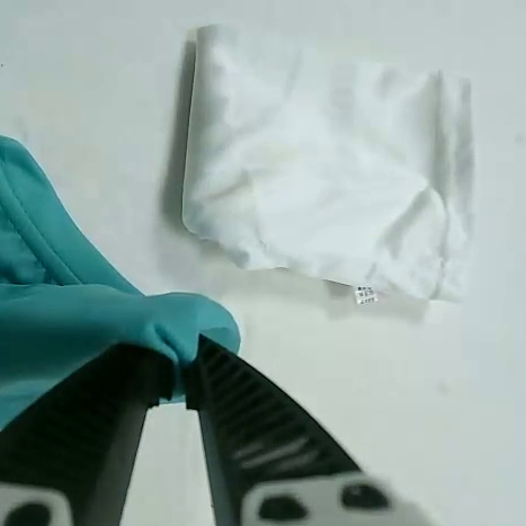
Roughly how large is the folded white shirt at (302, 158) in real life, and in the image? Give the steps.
Actual span ≈ 15.5 cm
Edge pixels: (188, 138), (472, 189)
Span in the image = √((472 - 188)² + (189 - 138)²) = 289 px
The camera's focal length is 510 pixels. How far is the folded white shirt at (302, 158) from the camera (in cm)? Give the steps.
Depth = focal length × actual span / span in the image = 510 × 15.5 / 289 = 27.4 cm
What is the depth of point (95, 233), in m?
0.240
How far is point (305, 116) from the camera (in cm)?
26.7
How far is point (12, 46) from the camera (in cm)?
25.1
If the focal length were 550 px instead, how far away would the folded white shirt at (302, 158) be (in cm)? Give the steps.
Depth = focal length × actual span / span in the image = 550 × 15.5 / 289 = 29.5 cm
